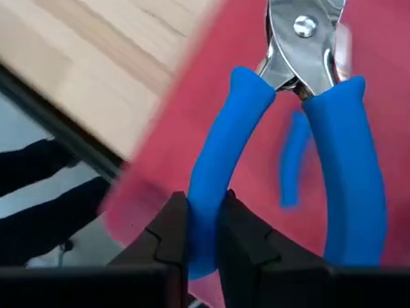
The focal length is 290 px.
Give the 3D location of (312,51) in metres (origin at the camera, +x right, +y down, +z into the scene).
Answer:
(0.032, -0.030, 0.091)

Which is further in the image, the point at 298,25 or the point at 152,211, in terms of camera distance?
the point at 152,211

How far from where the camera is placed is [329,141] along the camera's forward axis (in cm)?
9.2

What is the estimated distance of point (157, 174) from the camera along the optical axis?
269 millimetres

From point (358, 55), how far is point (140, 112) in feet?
0.56

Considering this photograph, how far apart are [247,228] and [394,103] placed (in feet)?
0.63

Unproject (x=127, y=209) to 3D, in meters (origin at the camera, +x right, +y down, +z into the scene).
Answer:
(-0.066, 0.047, 0.246)

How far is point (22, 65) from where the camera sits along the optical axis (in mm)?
268

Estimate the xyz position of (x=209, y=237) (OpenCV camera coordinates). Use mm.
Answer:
(1, 26, 93)

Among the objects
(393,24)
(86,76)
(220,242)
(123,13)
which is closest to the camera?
(220,242)

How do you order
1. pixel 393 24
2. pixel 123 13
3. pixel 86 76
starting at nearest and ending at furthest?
pixel 393 24
pixel 123 13
pixel 86 76

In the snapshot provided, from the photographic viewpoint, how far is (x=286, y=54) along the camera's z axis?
0.300 feet

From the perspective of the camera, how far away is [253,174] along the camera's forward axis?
0.827 feet

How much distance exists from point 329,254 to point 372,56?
0.17 meters

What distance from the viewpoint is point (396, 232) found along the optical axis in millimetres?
234

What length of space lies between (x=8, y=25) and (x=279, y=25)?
0.28 m

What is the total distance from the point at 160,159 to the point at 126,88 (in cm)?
7.0

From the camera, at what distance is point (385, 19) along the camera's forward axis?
8.09 inches

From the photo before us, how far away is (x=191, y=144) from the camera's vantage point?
0.26 meters

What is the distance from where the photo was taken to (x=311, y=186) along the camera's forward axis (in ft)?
0.79

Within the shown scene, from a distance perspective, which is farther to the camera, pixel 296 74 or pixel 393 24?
pixel 393 24

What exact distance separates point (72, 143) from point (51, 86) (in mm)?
58

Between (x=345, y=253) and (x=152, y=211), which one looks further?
(x=152, y=211)
